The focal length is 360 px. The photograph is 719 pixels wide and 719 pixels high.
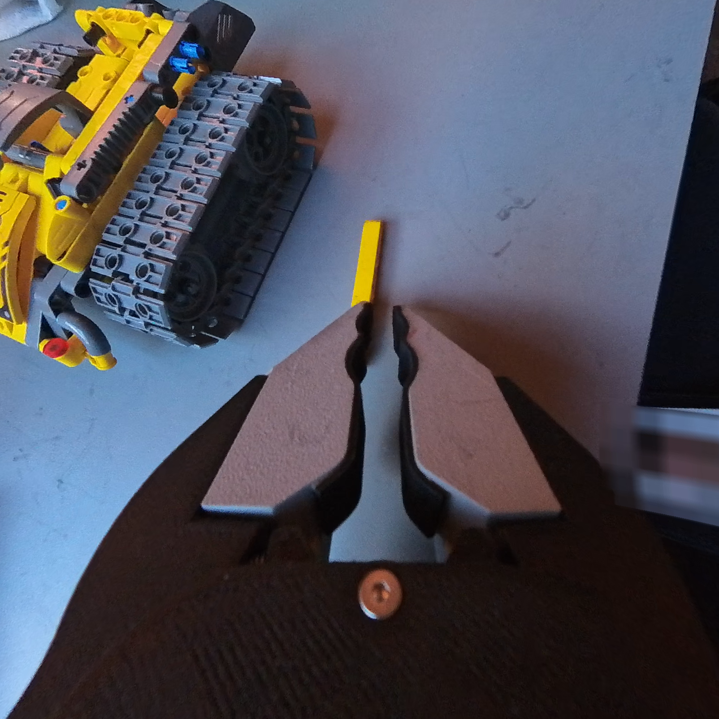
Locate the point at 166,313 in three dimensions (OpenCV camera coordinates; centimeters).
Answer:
(-7.0, -1.7, 13.7)

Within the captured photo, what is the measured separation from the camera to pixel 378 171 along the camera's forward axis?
180 mm

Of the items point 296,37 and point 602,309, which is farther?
point 296,37

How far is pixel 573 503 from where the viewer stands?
6.4 cm

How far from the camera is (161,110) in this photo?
153mm

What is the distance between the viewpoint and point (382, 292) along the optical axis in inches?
6.51

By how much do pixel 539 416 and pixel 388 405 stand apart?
0.254 feet

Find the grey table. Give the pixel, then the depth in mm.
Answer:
(489, 74), 178 mm

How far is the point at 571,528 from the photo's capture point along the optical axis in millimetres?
61

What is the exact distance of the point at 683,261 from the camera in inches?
8.05

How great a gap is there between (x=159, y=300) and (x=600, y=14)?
255mm

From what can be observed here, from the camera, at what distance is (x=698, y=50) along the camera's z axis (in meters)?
0.154

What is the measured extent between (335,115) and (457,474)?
203mm

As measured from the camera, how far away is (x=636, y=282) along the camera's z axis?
13.9 centimetres

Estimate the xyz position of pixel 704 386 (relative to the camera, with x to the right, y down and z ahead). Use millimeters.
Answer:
(191, 15, 187)

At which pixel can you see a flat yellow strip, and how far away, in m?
(367,260), 0.163 m

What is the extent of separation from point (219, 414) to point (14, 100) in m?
0.155

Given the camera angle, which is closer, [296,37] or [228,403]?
[228,403]

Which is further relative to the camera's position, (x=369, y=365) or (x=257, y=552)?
(x=369, y=365)
